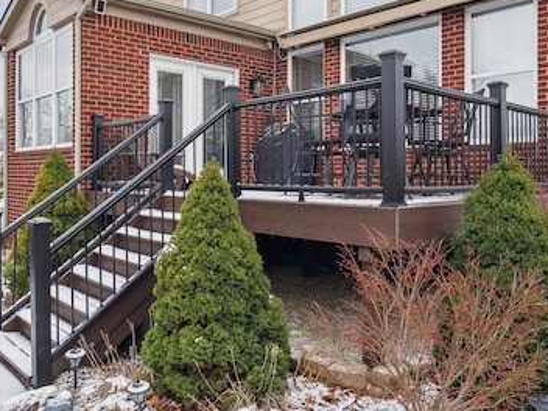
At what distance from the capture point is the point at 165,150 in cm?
564

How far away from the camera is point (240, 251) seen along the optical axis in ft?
11.4

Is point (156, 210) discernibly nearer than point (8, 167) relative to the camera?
Yes

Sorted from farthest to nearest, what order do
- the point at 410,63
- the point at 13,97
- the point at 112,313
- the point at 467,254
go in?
the point at 13,97 → the point at 410,63 → the point at 112,313 → the point at 467,254

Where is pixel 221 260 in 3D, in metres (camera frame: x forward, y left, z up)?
(3.38, 0.36, -0.37)

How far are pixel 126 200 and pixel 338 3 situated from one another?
198 inches

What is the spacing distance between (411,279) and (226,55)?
229 inches

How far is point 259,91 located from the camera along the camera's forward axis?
8.45 meters

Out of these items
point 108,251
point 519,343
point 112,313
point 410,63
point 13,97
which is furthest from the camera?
point 13,97

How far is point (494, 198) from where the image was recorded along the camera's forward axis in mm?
3460

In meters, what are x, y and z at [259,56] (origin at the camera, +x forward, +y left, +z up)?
(8.57, 0.27, 2.66)

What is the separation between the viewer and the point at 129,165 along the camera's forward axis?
21.7 feet

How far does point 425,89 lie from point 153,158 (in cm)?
380

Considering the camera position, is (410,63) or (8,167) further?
(8,167)

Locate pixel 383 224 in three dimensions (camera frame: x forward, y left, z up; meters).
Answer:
(3.56, -0.78, -0.13)

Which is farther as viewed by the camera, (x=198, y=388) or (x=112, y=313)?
(x=112, y=313)

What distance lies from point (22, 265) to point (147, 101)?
2.88 metres

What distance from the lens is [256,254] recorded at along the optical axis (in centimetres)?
360

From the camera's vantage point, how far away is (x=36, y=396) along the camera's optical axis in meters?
3.26

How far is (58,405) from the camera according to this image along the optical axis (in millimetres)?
3255

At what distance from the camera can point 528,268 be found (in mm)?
3275

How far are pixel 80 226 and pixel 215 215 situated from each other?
4.50 ft

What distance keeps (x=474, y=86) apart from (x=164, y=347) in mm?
5281
